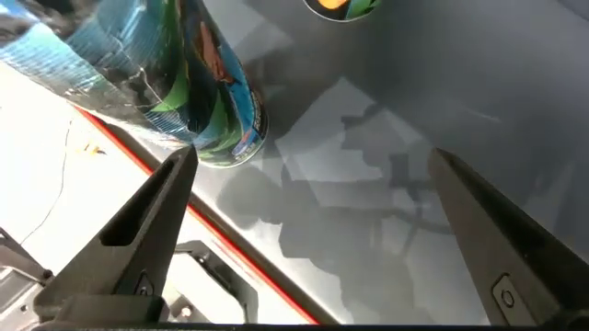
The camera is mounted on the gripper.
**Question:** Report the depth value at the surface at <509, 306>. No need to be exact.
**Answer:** Roughly 8 cm from the viewpoint.

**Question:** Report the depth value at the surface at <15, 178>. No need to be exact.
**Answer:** That's 114 cm.

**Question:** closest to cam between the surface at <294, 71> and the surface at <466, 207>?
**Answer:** It's the surface at <466, 207>.

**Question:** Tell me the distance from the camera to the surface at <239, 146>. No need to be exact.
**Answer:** 19 cm, roughly.

